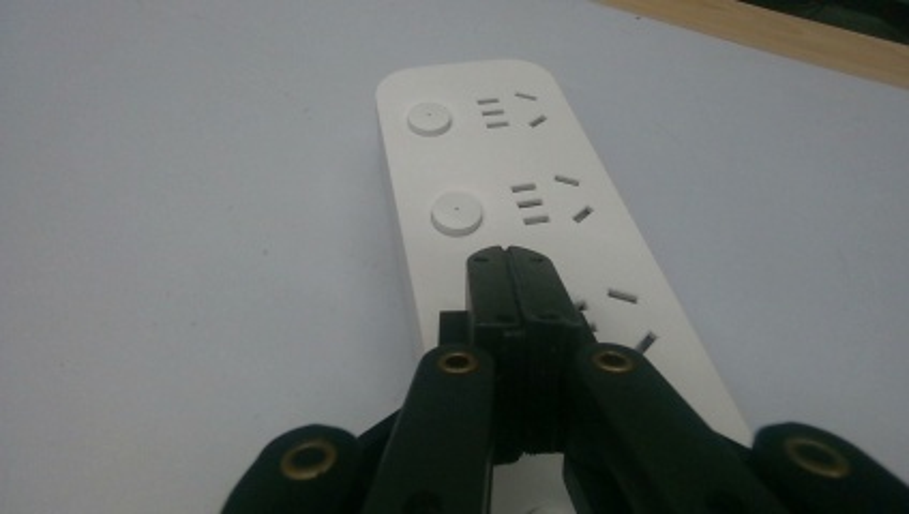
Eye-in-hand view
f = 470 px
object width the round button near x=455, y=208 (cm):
1.4
